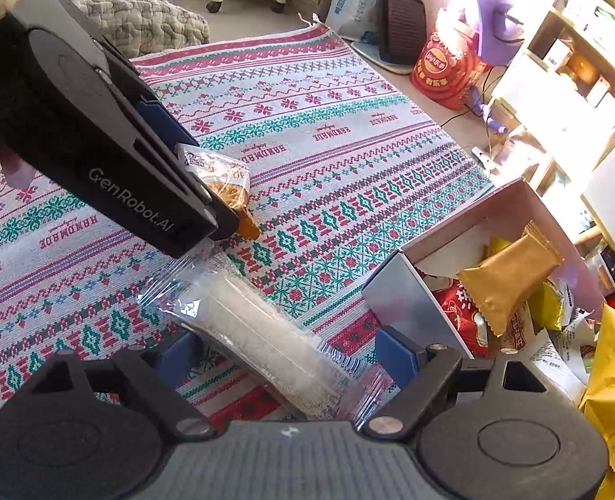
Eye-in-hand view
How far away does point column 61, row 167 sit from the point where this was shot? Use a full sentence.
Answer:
Relative to the camera, point column 61, row 167 sits at a depth of 6.0 cm.
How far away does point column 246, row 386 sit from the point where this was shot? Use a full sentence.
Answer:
Relative to the camera, point column 246, row 386 sits at a depth of 14.7 cm.
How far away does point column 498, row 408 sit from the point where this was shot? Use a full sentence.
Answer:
Relative to the camera, point column 498, row 408 sits at a depth of 5.6 cm.
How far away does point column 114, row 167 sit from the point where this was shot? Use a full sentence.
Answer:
Relative to the camera, point column 114, row 167 sits at a depth of 6.9 cm.
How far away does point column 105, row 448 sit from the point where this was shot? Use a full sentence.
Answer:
Relative to the camera, point column 105, row 448 sits at a depth of 4.1 cm.
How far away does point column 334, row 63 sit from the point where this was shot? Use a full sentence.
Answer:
Relative to the camera, point column 334, row 63 sits at a depth of 34.0 cm.
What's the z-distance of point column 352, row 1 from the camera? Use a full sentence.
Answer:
The depth at point column 352, row 1 is 106.6 cm.
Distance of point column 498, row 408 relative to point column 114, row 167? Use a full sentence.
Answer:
The vector from point column 114, row 167 to point column 498, row 408 has a length of 10.6 cm.
